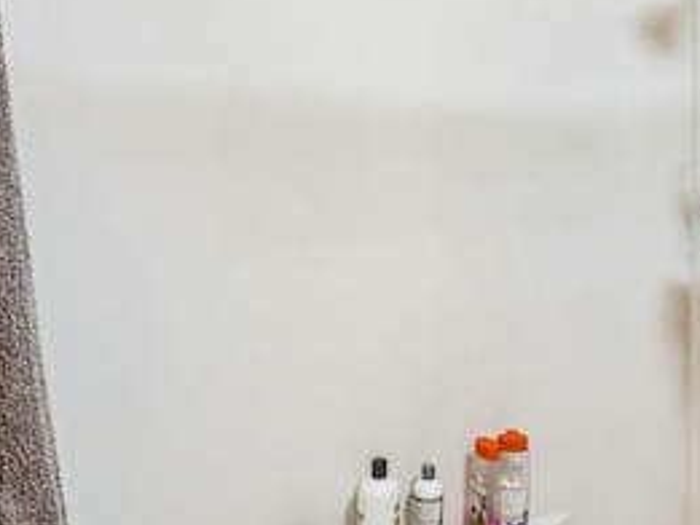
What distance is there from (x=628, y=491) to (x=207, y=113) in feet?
3.86

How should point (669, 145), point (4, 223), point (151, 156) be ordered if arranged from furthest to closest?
1. point (669, 145)
2. point (151, 156)
3. point (4, 223)

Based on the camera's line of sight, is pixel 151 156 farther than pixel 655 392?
No

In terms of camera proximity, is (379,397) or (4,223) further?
(379,397)

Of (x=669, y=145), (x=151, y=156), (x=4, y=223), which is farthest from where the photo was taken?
(x=669, y=145)

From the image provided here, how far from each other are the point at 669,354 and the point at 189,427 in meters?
1.02

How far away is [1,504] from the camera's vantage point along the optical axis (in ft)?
1.98

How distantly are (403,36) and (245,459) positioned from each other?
799 mm

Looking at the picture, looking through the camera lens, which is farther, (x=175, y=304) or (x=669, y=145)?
(x=669, y=145)

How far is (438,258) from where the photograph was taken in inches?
52.2

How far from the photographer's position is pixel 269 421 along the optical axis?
127cm

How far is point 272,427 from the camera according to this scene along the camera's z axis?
127cm

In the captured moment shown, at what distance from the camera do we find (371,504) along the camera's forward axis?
1.27m

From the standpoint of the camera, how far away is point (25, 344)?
2.03 ft

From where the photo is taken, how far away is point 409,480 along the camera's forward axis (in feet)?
4.41

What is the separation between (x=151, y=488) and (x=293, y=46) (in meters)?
0.77

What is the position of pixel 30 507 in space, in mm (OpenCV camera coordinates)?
(-240, 188, 611)

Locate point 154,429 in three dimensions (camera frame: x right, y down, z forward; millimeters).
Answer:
(-300, 264, 1218)

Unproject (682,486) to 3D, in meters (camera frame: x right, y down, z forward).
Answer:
(0.78, 0.52, 1.54)

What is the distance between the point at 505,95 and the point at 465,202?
0.23 metres

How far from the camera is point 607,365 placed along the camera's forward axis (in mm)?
1450

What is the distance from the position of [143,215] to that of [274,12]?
1.32ft

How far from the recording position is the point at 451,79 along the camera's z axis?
1.29 metres
